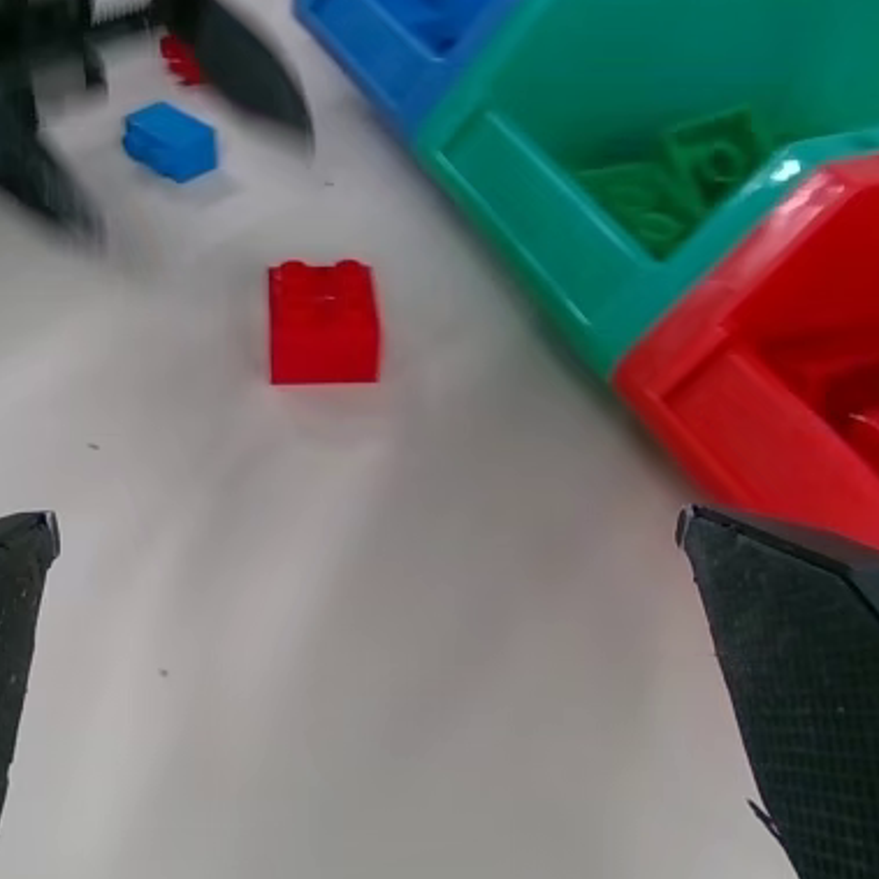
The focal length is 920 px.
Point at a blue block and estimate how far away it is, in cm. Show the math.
Pixel: (165, 140)
Opposite edges: (125, 120), (217, 166)
Apparent size = √((217 - 125)² + (166 - 120)²) = 103 px
True size ≈ 3.6 cm
Depth = focal length × true size / apparent size = 920 × 3.6 / 103 = 32.2 cm
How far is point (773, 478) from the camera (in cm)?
20.6
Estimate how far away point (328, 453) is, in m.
0.250
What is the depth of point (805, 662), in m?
0.079
